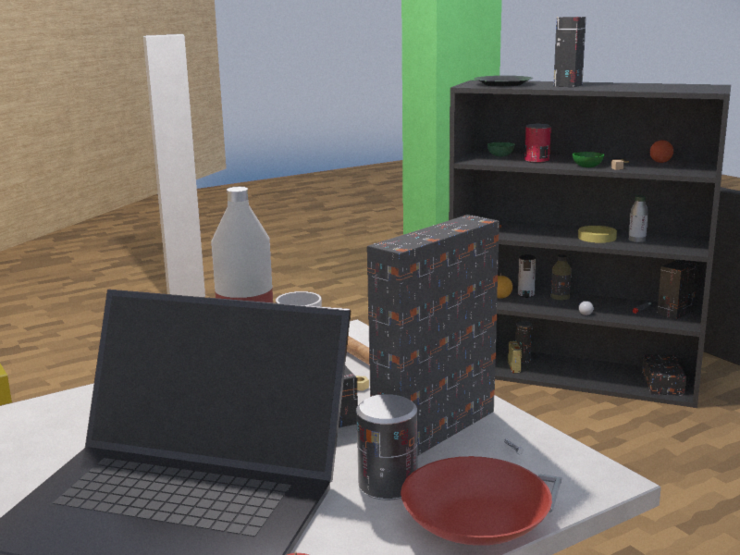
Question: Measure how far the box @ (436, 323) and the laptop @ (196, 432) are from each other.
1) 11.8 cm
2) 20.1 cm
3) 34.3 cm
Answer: 3

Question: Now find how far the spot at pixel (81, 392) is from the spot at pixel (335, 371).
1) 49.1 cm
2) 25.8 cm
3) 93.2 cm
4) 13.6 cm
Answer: 1

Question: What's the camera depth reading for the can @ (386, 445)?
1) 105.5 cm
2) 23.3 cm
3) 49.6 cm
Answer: 1

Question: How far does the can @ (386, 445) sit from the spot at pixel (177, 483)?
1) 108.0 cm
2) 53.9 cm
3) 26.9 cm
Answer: 3

